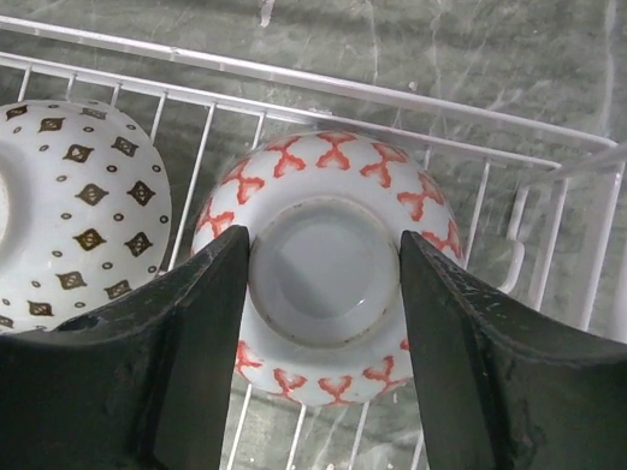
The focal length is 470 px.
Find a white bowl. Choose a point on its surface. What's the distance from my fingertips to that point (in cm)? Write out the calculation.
Where the fingertips would meet: at (334, 244), depth ~ 14.9 cm
White bowl: at (327, 200), depth ~ 14.4 cm
Forward = object depth - fingertip depth = 14.4 - 14.9 = -0.5 cm
Right of the fingertips ~ -0.2 cm
Down from the fingertips ~ -1.4 cm
Straight-line distance = sqrt(forward**2 + right**2 + down**2) = sqrt((-0.5)**2 + (-0.2)**2 + (-1.4)**2) = 1.5 cm
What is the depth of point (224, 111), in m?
0.274
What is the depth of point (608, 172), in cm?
13.9
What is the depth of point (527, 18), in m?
0.252
